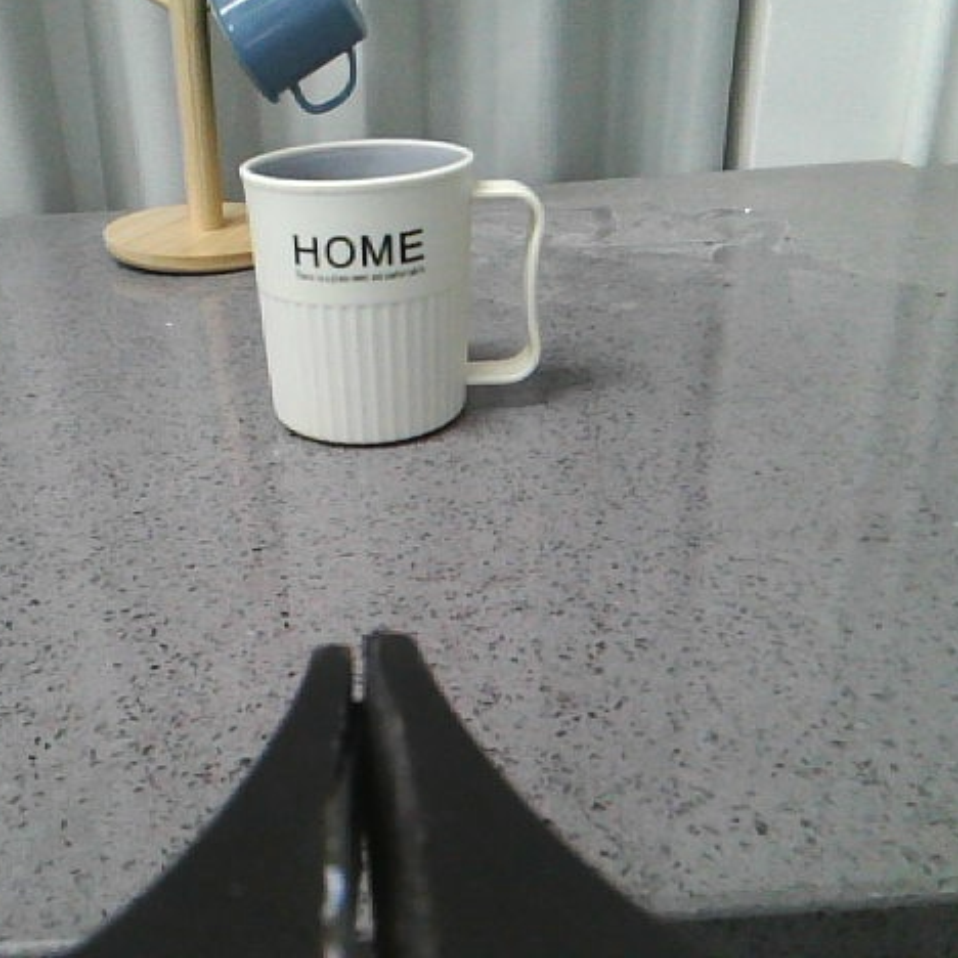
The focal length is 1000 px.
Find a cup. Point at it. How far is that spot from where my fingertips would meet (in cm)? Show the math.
Where the fingertips would meet: pixel (377, 717), depth ≈ 11.7 cm
Cup: pixel (363, 291), depth ≈ 32.8 cm
Ahead = object depth - fingertip depth = 32.8 - 11.7 = 21.1 cm
Right of the fingertips ≈ -0.3 cm
Down from the fingertips ≈ -8.2 cm
Distance = √(ahead² + right² + down²) = √(21.1² + (-0.3)² + (-8.2)²) = 22.6 cm
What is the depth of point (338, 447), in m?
0.364
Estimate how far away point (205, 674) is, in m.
0.248
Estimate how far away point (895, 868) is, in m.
0.186
